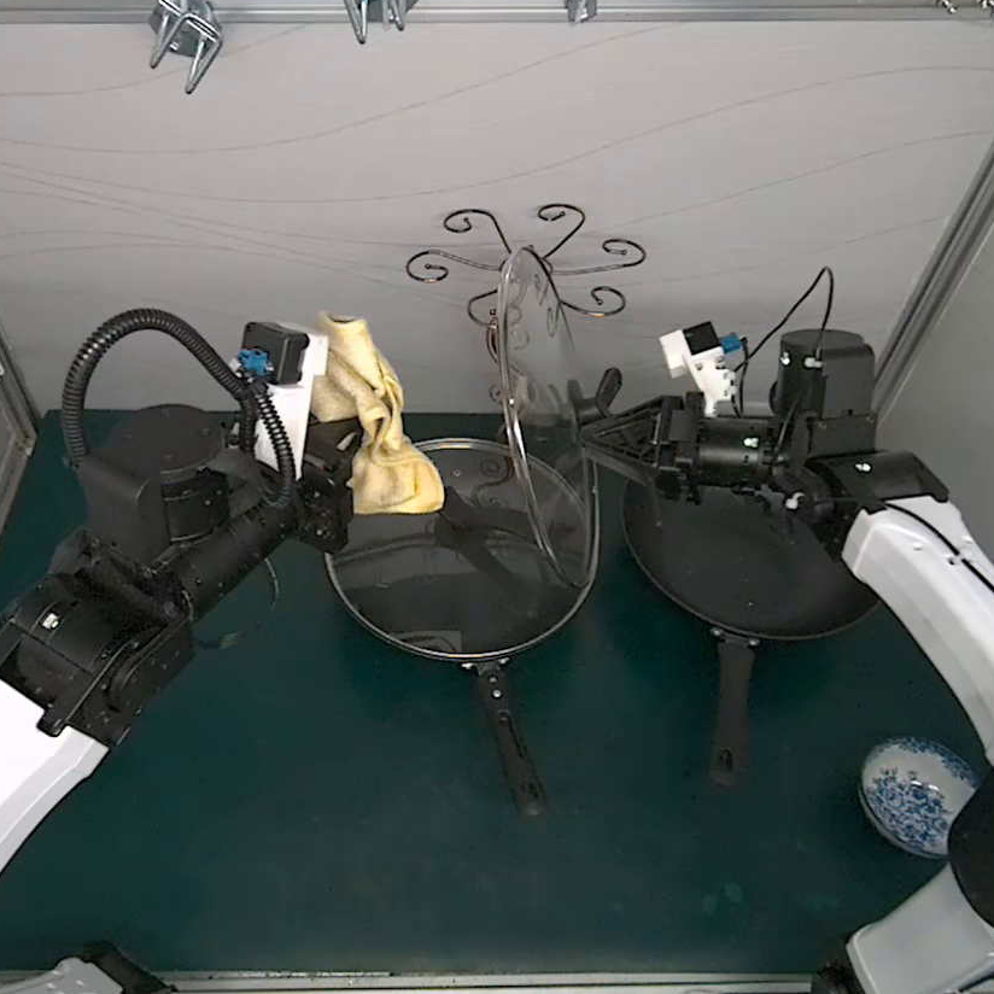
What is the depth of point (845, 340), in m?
0.649
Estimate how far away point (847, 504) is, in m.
0.596
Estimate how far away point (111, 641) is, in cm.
44.5
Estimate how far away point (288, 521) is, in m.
0.545
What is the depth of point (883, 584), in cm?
58.0
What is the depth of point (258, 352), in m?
0.503
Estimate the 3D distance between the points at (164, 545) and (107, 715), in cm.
9.1
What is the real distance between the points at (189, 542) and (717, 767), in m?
0.568
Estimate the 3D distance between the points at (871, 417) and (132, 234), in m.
0.810
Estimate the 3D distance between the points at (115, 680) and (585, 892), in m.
0.580
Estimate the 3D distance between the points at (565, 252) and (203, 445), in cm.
63.0
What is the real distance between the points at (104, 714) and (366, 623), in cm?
49.6
